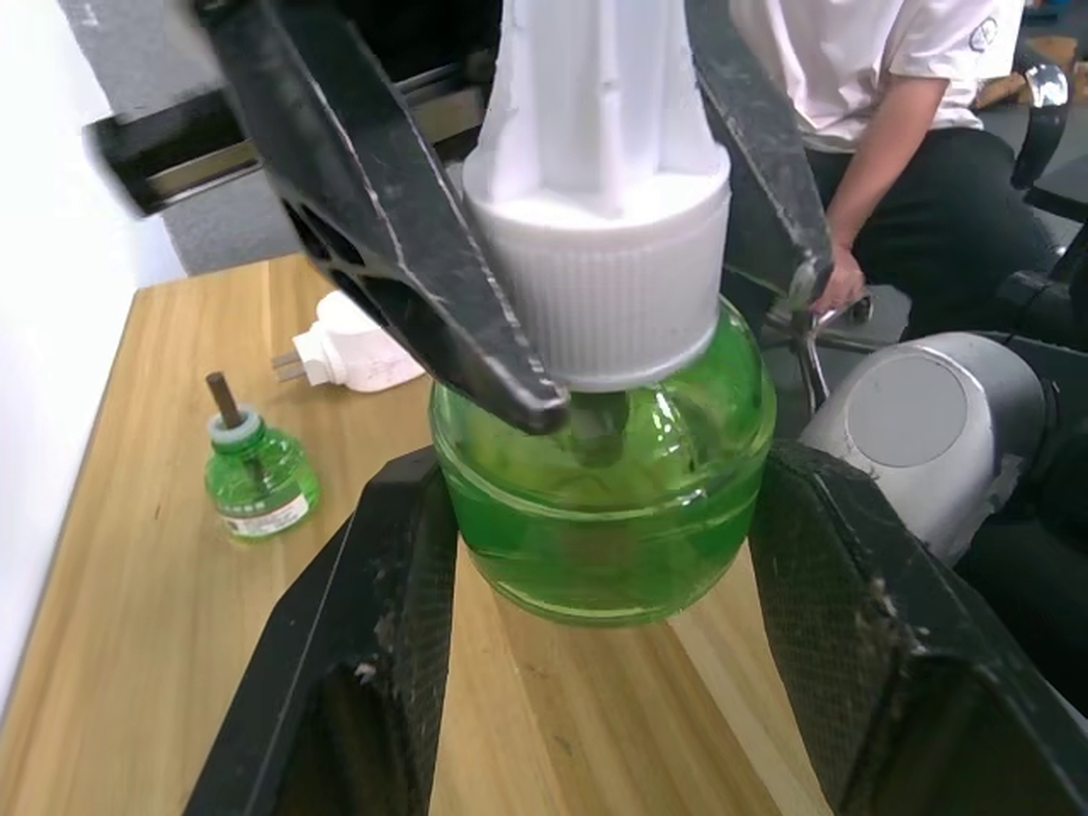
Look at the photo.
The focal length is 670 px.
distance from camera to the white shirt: 887 mm
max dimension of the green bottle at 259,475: 73 mm
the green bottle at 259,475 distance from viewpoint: 280 mm
